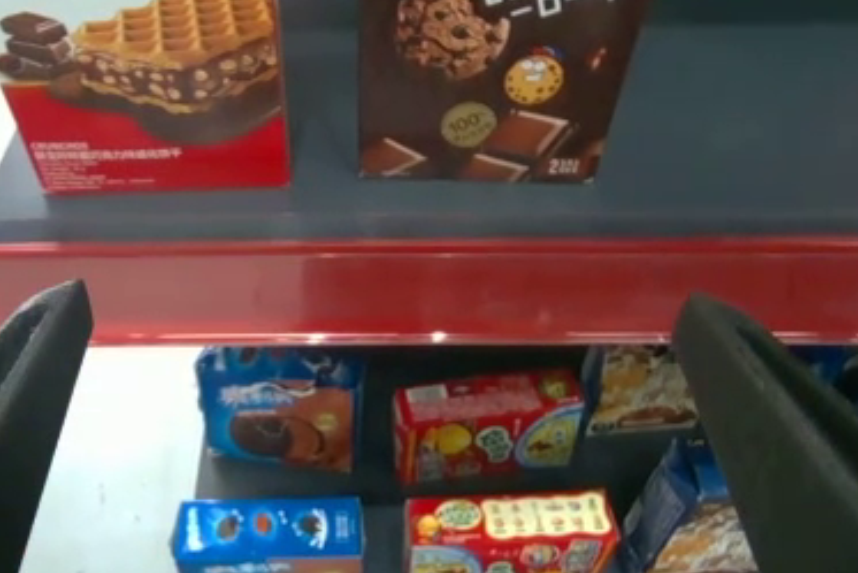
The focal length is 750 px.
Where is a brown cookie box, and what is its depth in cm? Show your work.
Position in the image: (442, 37)
Opposite edges: (362, 57), (629, 57)
Size in pixels = 629 - 362 = 267 px
Real size ≈ 8.9 cm
Distance = focal length × real size / size in pixels = 750 × 8.9 / 267 = 25.0 cm
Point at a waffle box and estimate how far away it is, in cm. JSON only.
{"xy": [125, 17], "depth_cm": 24.7}
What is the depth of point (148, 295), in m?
0.299
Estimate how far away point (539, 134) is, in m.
0.276
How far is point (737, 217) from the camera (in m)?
0.277
